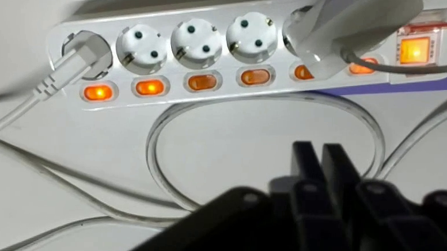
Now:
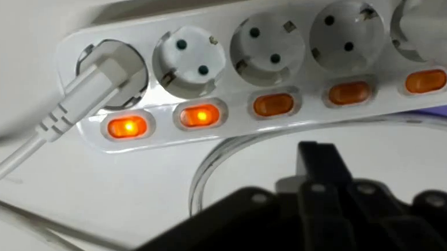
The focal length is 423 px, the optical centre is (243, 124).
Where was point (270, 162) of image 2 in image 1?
[205, 122]
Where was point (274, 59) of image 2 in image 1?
[205, 48]
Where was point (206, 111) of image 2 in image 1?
[154, 84]
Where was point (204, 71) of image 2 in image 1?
[154, 55]
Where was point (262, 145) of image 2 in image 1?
[200, 110]
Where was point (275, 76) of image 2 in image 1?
[204, 62]
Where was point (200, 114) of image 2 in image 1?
[150, 86]
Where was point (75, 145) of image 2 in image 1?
[61, 104]
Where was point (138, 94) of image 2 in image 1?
[106, 70]
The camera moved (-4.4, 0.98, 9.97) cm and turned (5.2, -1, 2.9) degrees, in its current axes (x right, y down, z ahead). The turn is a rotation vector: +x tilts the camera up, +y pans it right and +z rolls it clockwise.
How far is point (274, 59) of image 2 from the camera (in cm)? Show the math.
In image 1: (205, 48)
Lens distortion: small
Corrected for the turn = (205, 48) rotated by (-5.2, 1, -2.9) degrees = (210, 89)
Shift in x = 210 - 274 = -64 px
Pixels from centre = 210 - 243 = -33 px
Depth = (focal length * move right - pixels from centre * move ahead) / shift = (423 * (-4.4) - (-33) * 9.97) / (-64) = (-1861.2 - (-329.01)) / (-64) = -1532.19 / (-64) = 23.9 cm
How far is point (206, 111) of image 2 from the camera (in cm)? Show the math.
In image 1: (154, 84)
Lens distortion: small
Corrected for the turn = (154, 84) rotated by (-5.2, 1, -2.9) degrees = (161, 127)
Shift in x = 161 - 206 = -45 px
Pixels from centre = 161 - 243 = -82 px
Depth = (focal length * move right - pixels from centre * move ahead) / shift = (423 * (-4.4) - (-82) * 9.97) / (-45) = (-1861.2 - (-817.54)) / (-45) = -1043.66 / (-45) = 23.2 cm
